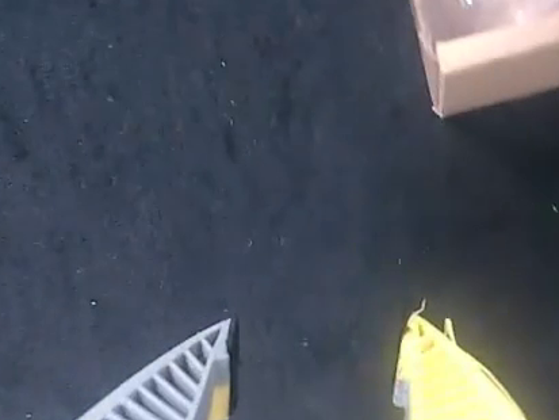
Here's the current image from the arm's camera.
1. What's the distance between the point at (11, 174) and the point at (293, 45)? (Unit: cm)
~11.8 centimeters
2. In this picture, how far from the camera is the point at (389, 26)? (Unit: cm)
~20.4 centimeters
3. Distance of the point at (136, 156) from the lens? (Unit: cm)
~22.6 centimeters
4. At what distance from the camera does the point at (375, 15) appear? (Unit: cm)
~20.6 centimeters
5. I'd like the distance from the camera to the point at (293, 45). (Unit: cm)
~21.3 centimeters
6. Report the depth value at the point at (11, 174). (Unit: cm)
~24.0 centimeters
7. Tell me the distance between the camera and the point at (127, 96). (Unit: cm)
~22.9 centimeters
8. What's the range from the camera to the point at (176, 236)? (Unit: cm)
~21.8 centimeters
